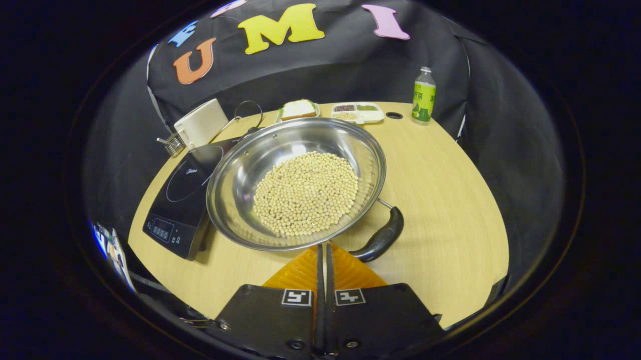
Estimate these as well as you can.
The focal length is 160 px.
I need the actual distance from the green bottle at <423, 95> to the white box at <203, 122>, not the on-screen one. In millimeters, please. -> approximately 745 millimeters
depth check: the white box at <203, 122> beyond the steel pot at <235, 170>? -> yes
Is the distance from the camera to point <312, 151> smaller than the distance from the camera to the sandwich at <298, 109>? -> yes
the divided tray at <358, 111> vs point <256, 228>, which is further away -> the divided tray at <358, 111>
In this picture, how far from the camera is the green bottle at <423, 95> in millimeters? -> approximately 302 millimeters
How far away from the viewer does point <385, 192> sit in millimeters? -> approximately 257 millimeters
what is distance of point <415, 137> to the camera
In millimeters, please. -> approximately 348 millimeters
